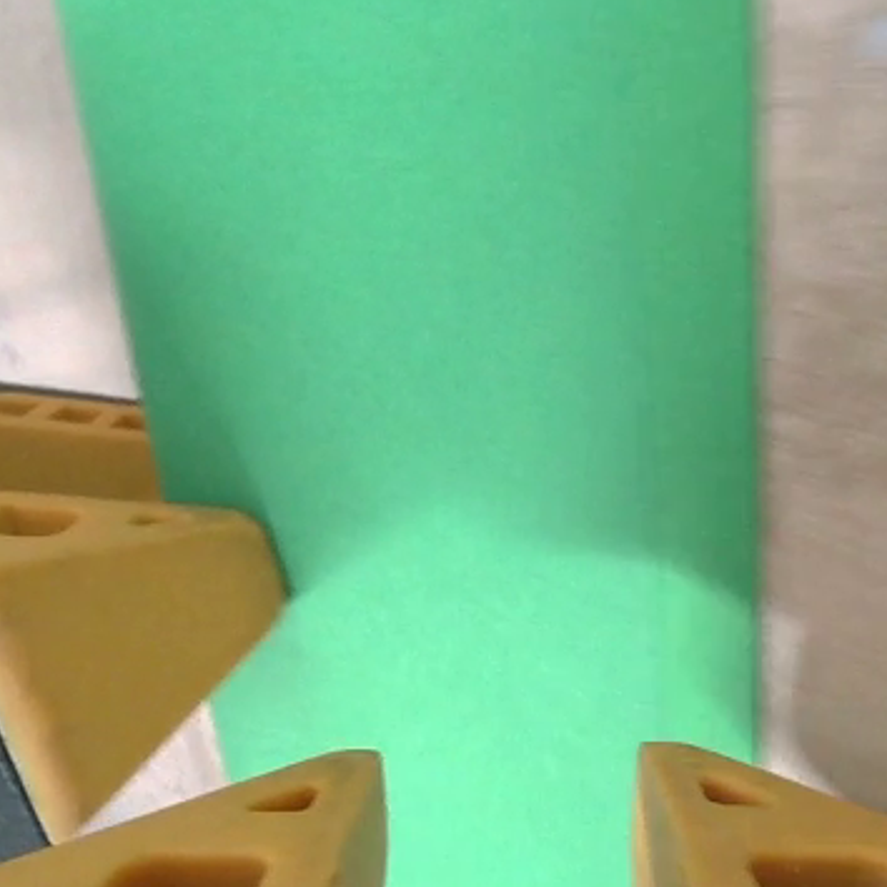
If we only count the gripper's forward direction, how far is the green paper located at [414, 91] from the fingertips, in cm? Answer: 4.0 centimetres
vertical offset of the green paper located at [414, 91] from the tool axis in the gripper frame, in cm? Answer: Up: 5.8 centimetres
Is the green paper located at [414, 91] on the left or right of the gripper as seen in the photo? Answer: Left
